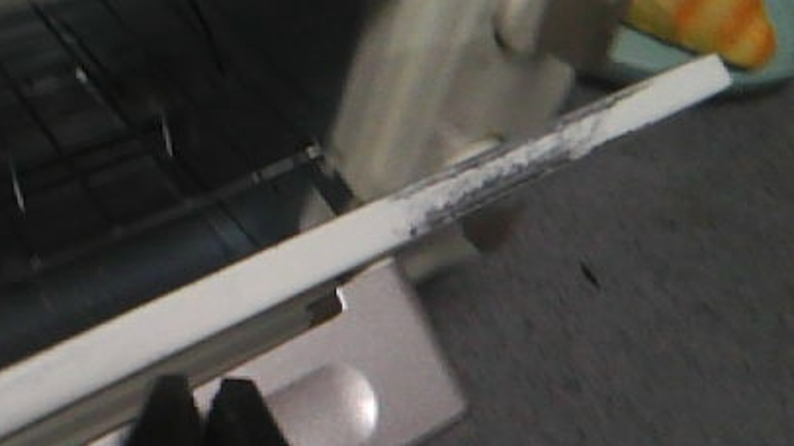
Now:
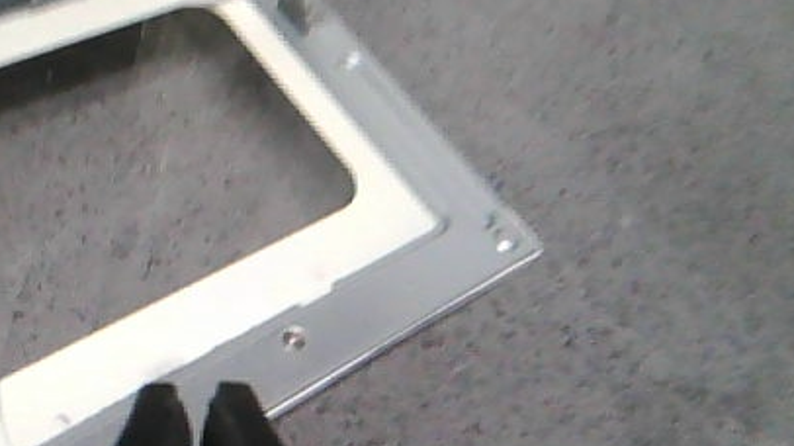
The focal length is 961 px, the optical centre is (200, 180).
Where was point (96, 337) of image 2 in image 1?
out of view
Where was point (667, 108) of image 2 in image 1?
out of view
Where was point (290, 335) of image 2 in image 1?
out of view
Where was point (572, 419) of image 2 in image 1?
out of view
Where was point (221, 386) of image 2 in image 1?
on the gripper
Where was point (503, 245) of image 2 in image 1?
out of view
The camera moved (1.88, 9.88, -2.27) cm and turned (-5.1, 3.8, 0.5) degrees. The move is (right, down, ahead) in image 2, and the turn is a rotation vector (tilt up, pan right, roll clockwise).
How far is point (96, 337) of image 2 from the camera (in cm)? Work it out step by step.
Same point in image 1: out of view, so can't triangulate
Depth ≈ 24.0 cm
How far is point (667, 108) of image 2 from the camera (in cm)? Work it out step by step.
Same point in image 1: out of view, so can't triangulate
Depth ≈ 36.6 cm
